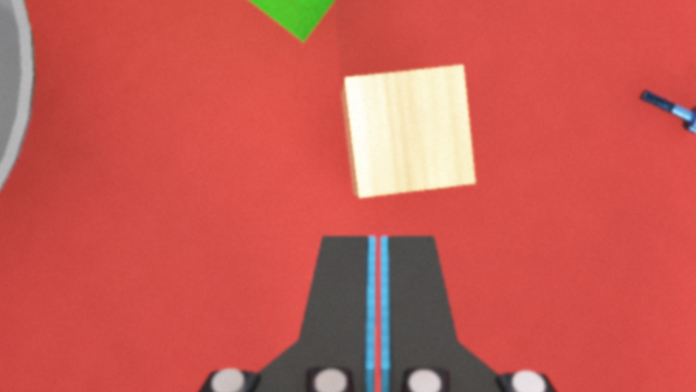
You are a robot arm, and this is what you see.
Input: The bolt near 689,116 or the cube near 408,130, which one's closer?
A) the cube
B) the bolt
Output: A) the cube
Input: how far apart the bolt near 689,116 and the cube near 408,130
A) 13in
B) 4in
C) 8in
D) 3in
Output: B) 4in
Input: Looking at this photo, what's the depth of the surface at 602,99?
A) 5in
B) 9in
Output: B) 9in
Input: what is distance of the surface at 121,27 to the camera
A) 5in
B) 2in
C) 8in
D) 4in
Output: C) 8in
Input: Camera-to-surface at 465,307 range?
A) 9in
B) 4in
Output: A) 9in
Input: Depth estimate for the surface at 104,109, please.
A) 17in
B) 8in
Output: B) 8in
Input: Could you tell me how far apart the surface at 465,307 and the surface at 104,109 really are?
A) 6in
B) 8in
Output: A) 6in
